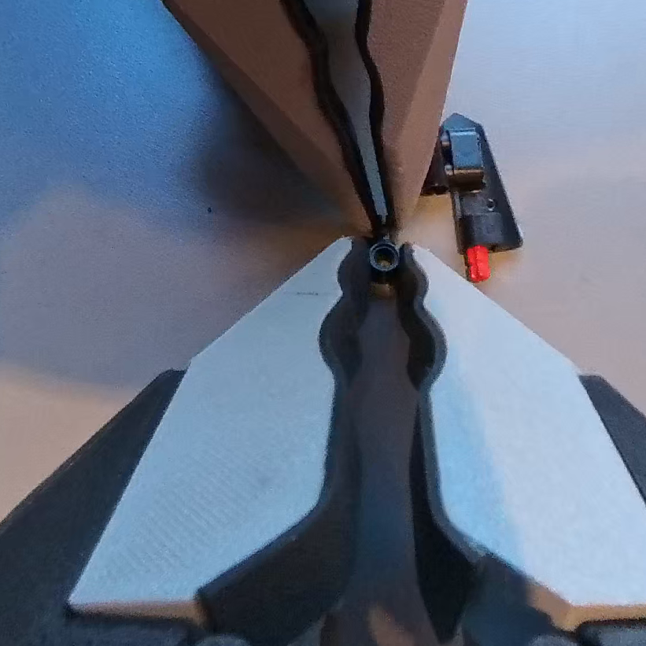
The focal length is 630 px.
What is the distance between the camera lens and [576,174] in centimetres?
15.6

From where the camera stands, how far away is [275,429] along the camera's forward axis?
0.284 feet

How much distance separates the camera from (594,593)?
6.3cm

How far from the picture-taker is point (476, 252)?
147mm

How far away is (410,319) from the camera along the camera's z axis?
0.12m

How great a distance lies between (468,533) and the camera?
0.230 feet

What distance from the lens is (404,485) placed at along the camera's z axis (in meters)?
0.14

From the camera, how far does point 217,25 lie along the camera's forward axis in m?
0.12

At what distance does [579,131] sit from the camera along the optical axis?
6.23 inches
